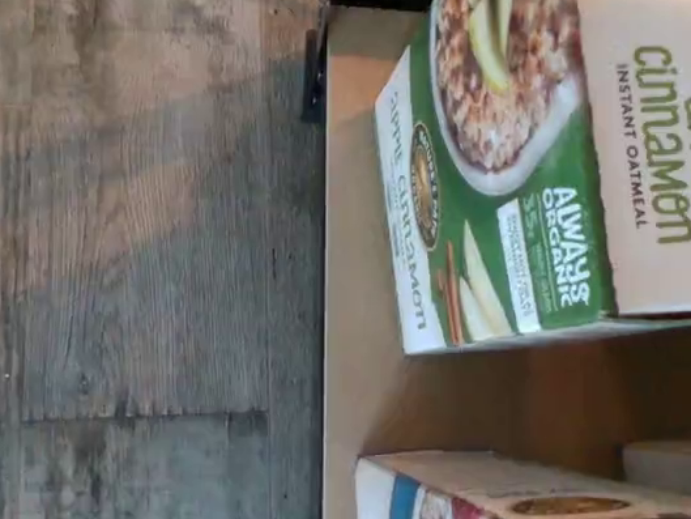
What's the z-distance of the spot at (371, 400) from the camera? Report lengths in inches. About 14.6 inches.
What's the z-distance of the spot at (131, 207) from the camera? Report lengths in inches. About 17.8 inches.
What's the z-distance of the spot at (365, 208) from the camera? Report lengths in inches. About 15.2 inches.
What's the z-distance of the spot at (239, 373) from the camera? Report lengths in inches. About 17.5 inches.
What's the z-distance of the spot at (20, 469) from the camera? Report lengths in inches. About 16.6 inches.
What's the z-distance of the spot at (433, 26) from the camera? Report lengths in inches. About 11.1 inches.
